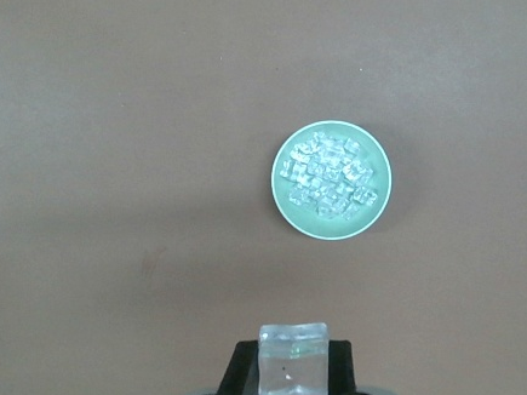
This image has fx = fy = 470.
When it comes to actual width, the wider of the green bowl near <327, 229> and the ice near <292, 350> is the green bowl.
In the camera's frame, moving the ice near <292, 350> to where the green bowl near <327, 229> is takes 1.4cm to the right, 0.8cm up and 40.9cm forward.
